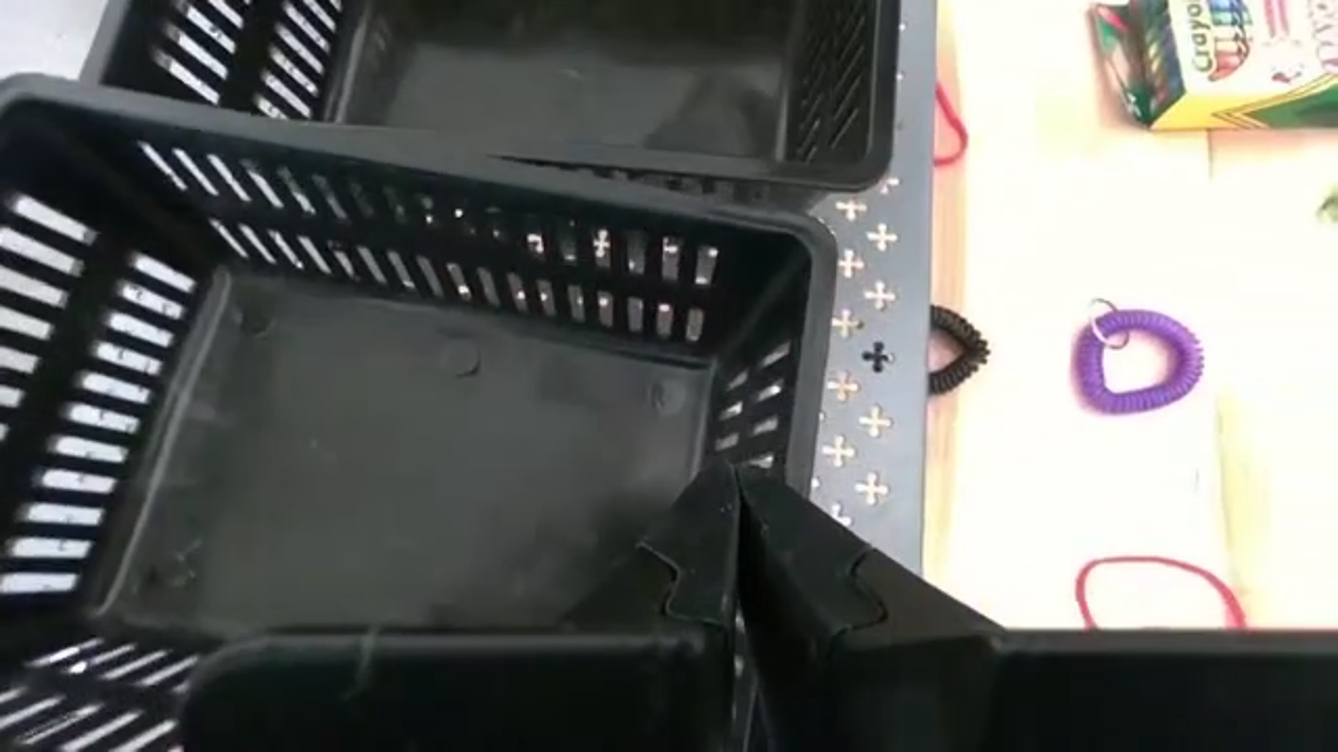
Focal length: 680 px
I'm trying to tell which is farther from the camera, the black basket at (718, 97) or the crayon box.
The crayon box.
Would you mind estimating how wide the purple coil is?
Approximately 5.4 centimetres.
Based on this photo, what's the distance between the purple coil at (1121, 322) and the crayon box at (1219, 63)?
Approximately 12.6 centimetres.
